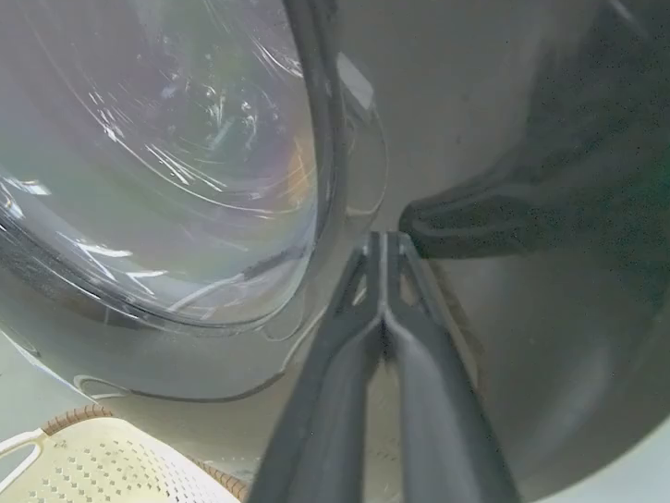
the surface at x=203, y=496 / the surface at x=27, y=497 distance (cm): 15.6
the surface at x=67, y=472 z distance from camera (cm): 43.6
Distance (the surface at x=54, y=406, the surface at x=25, y=476) (cm): 20.7
distance camera to the surface at x=54, y=406 (cm): 60.0
the surface at x=67, y=472 / the surface at x=611, y=502 distance (cm): 44.8
the surface at x=27, y=497 compared to the surface at x=611, y=502, nearer: surface at x=611, y=502
depth to the surface at x=203, y=496 (cm): 40.3
